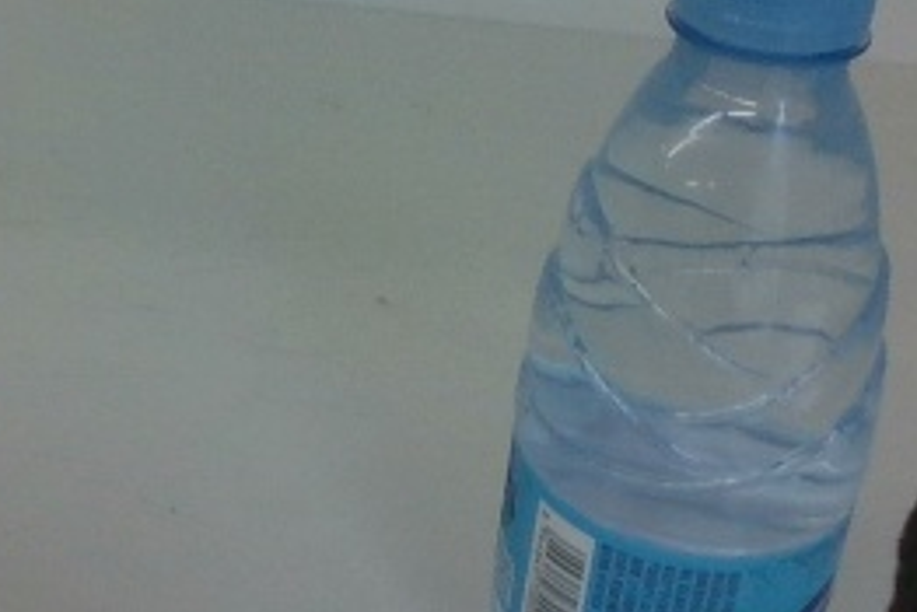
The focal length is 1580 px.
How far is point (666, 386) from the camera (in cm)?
26.5
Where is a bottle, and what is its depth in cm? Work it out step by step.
Position in the image: (698, 393)
Endpoints: (532, 309), (879, 378)
Apparent span = sqrt((879 - 532)**2 + (378 - 309)**2) = 354 px
Physical span ~ 6.0 cm
Depth = focal length * physical span / apparent span = 1580 * 6.0 / 354 = 26.8 cm
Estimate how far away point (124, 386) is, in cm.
40.9
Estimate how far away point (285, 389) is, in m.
0.41
